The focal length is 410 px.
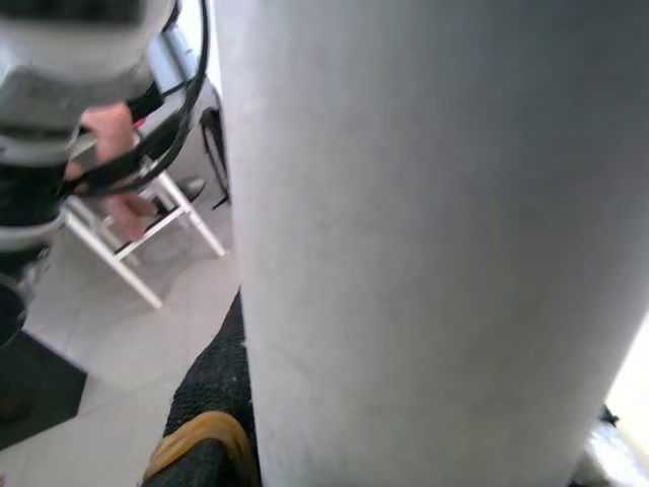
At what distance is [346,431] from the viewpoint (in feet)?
0.186

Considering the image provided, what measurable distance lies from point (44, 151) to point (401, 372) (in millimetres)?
231

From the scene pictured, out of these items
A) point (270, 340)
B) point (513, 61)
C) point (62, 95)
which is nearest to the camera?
point (513, 61)

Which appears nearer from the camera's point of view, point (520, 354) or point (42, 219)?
point (520, 354)

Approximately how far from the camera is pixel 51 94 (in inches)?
7.36

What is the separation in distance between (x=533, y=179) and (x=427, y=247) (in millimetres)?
13

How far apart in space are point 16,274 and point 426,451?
290mm

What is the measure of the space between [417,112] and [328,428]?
0.143ft

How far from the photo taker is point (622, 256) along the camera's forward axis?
47 mm

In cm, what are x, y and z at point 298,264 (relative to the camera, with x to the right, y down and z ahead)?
(-0.3, 0.3, 5.3)

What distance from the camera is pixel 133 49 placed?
16.3 cm

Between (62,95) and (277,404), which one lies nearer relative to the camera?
(277,404)

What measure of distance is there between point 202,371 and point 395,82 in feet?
0.178

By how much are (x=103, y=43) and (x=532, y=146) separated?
0.169 metres

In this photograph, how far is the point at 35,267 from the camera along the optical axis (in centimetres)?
26.9

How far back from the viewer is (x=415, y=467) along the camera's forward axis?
5.7cm

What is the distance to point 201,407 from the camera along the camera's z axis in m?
0.066

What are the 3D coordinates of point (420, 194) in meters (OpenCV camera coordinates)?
(0.011, -0.005, 0.045)

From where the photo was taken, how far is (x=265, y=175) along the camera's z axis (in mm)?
52

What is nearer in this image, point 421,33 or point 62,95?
point 421,33

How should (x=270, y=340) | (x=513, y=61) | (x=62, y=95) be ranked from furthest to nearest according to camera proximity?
(x=62, y=95)
(x=270, y=340)
(x=513, y=61)

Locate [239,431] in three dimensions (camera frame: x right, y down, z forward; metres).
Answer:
(-0.013, 0.030, 0.065)

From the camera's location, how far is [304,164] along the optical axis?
0.157 ft
